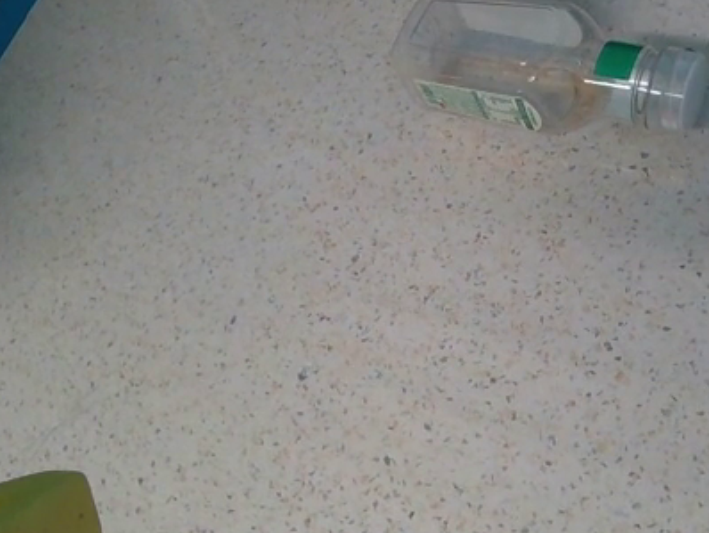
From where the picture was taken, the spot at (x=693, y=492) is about 284 millimetres away.
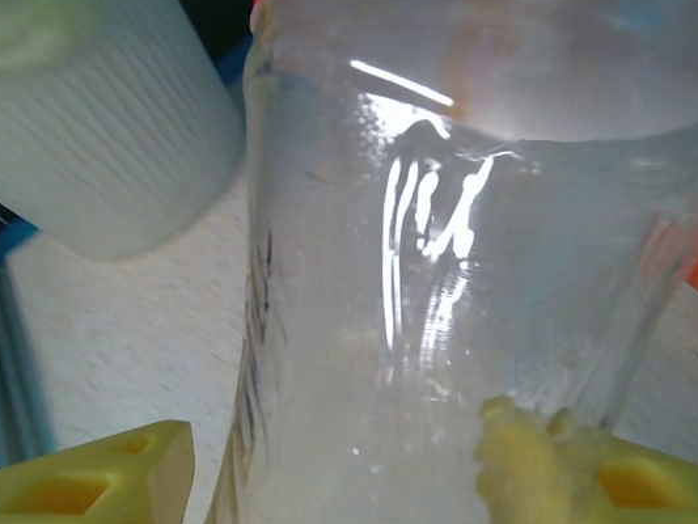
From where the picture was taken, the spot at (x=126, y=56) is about 334 millimetres away.
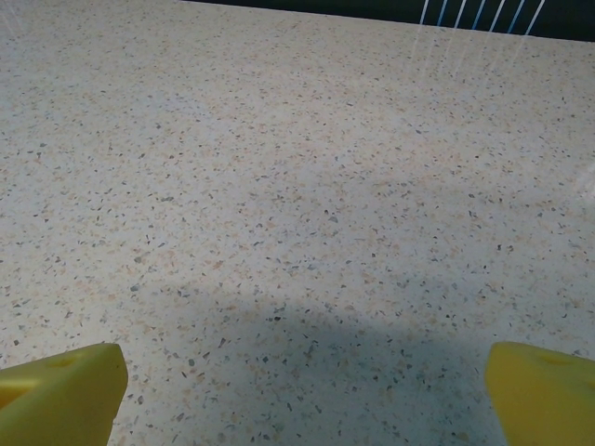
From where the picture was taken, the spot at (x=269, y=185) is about 230 millimetres away.
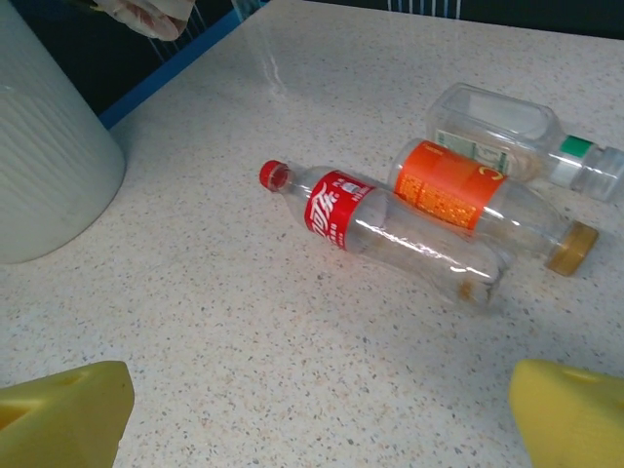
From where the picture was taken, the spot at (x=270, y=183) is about 378 millimetres away.
